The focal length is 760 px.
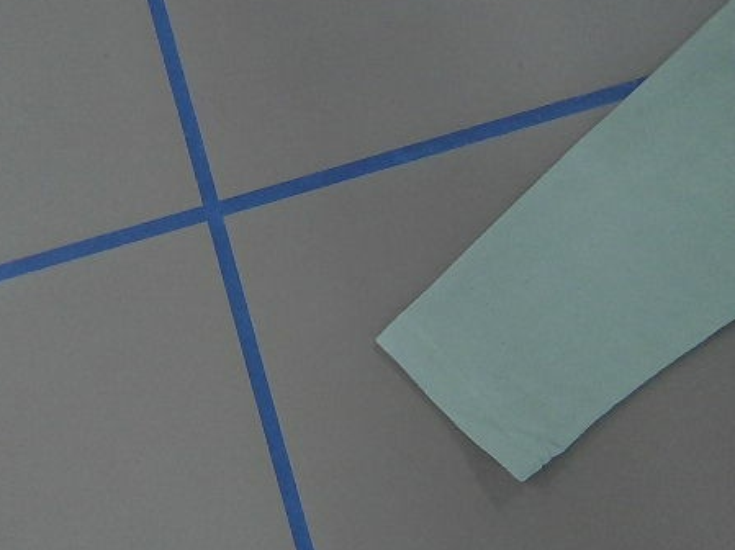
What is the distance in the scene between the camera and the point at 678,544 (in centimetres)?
44.0

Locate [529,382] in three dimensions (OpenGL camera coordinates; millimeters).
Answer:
(94, -63, -448)

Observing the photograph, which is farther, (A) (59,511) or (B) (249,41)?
(B) (249,41)

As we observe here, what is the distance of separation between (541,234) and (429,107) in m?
0.103

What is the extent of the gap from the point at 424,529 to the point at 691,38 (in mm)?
336

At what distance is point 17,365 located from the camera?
0.448 meters

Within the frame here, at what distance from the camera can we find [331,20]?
1.563ft

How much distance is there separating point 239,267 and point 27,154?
15.0 cm

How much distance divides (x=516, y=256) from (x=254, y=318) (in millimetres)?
161

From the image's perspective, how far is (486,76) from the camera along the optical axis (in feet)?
1.555

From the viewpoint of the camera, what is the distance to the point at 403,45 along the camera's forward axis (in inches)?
18.72

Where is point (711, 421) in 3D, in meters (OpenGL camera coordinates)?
(0.199, -0.085, -0.449)

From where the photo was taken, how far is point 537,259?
0.459 m

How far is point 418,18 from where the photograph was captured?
477mm

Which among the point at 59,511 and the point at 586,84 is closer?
the point at 59,511

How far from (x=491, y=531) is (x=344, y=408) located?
111mm

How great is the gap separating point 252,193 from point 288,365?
0.350 feet

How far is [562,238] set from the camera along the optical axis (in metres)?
0.461

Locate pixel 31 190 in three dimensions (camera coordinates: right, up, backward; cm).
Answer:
(-20.6, 5.2, -46.1)

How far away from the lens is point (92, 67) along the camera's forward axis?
18.53 inches
